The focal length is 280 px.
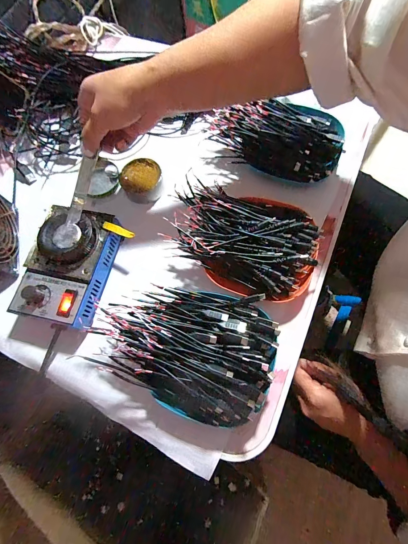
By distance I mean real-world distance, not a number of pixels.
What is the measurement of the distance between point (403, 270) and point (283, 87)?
234 millimetres

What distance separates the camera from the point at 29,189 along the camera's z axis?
0.461 meters

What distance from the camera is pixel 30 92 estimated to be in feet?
1.550

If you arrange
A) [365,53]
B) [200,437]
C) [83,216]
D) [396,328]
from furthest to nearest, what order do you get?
[83,216] → [200,437] → [396,328] → [365,53]

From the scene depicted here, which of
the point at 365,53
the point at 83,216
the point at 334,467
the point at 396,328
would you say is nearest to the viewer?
the point at 365,53

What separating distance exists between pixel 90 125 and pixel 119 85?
0.056m

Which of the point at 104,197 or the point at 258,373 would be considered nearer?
the point at 258,373

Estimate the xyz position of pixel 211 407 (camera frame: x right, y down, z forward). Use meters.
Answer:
(0.008, 0.139, 0.288)

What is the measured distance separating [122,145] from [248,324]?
274 mm

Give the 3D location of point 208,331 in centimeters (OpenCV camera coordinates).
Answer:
(0.6, 6.7, 31.5)

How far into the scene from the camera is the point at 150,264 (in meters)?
0.400

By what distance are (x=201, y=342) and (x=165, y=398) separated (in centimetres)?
7.0

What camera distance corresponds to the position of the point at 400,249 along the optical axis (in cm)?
29.3

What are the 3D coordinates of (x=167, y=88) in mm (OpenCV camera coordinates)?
(-37, -188, 294)

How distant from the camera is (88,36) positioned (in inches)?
21.36

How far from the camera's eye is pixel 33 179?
468mm

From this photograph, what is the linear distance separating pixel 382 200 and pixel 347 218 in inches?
2.48

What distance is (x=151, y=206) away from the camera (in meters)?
0.435

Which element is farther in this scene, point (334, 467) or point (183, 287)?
point (334, 467)

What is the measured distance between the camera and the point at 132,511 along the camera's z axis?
1.811 feet

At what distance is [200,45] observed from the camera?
27.7 centimetres

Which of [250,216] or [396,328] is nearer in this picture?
[396,328]

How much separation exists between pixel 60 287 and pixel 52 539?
0.458m
